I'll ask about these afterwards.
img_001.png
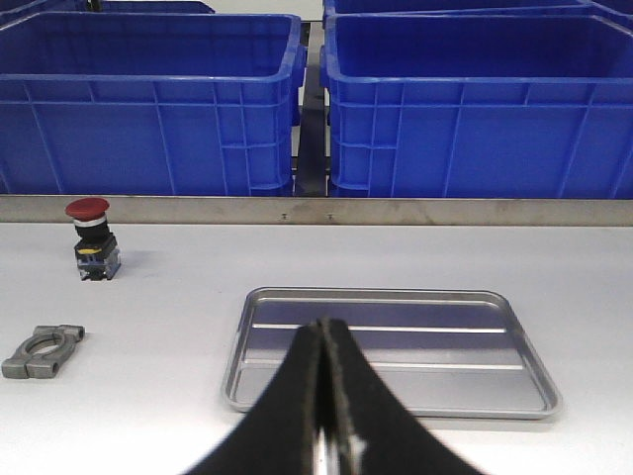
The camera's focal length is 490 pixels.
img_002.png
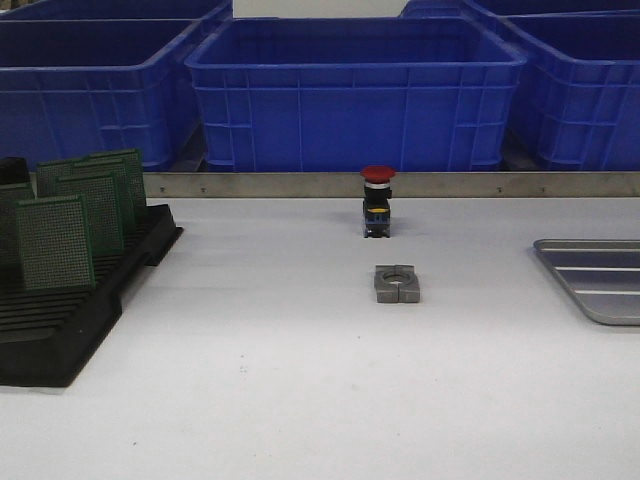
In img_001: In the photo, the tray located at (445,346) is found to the right of the gripper.
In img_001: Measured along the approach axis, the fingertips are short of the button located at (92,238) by 0.342 m.
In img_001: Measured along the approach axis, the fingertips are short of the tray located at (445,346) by 0.241 m.
